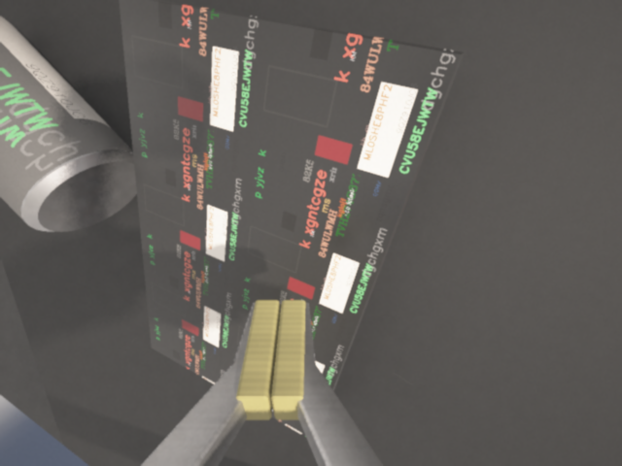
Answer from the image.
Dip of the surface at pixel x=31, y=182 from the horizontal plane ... 27 deg
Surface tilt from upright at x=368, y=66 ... 90 deg
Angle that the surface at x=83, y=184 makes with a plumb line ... 0 deg
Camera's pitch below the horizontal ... 58 deg
